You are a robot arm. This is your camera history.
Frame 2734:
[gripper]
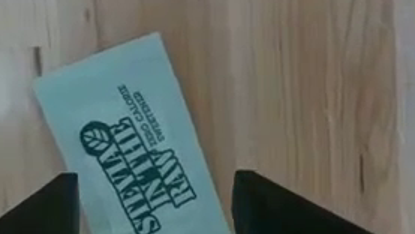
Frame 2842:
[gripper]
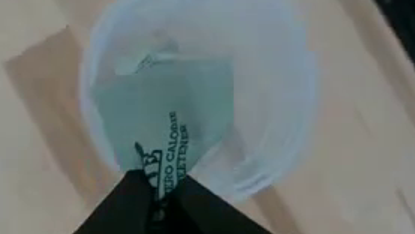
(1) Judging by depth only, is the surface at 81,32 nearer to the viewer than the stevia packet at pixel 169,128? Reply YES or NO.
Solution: NO.
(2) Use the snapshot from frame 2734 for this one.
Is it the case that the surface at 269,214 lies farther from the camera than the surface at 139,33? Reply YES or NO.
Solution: NO.
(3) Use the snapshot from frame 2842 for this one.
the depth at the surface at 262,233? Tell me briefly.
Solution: The depth is 0.078 m.
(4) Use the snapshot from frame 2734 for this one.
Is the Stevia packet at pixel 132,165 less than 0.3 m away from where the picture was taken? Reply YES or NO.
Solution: YES.
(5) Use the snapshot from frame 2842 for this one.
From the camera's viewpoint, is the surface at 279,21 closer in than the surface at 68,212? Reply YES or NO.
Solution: YES.
